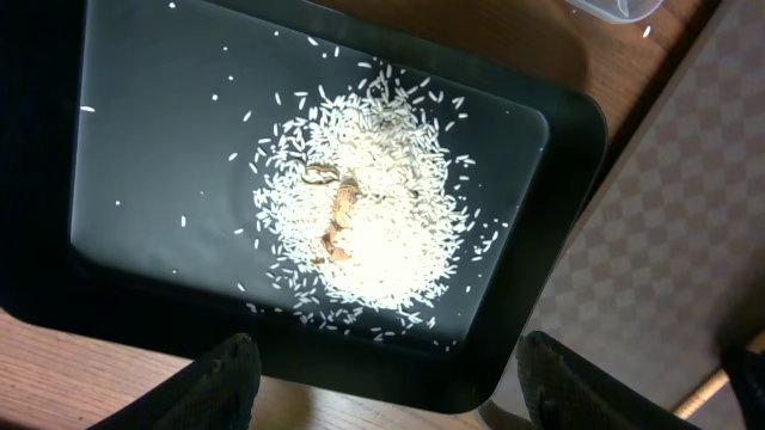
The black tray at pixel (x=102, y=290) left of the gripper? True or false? true
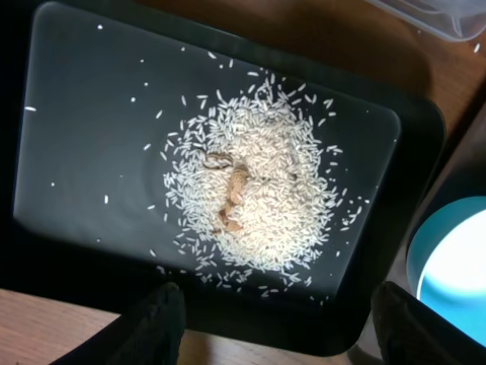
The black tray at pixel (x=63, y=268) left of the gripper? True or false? true
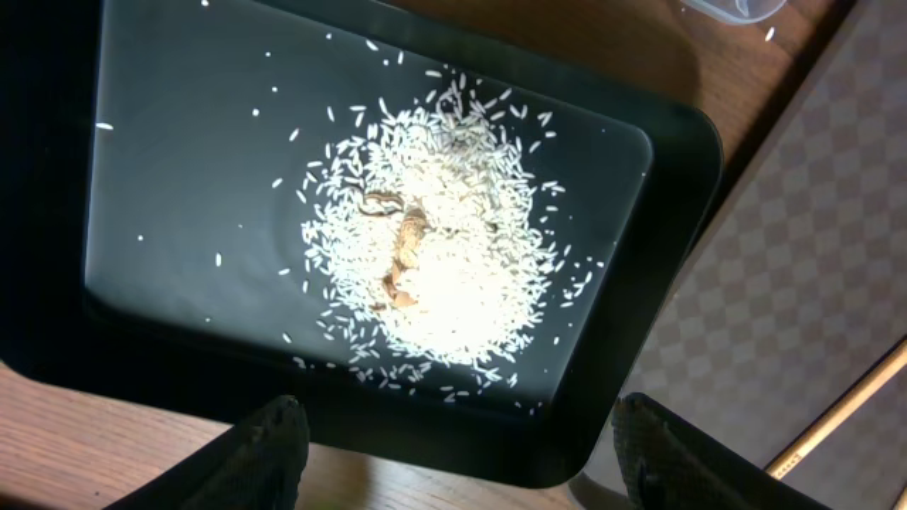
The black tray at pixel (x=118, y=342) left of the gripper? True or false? true
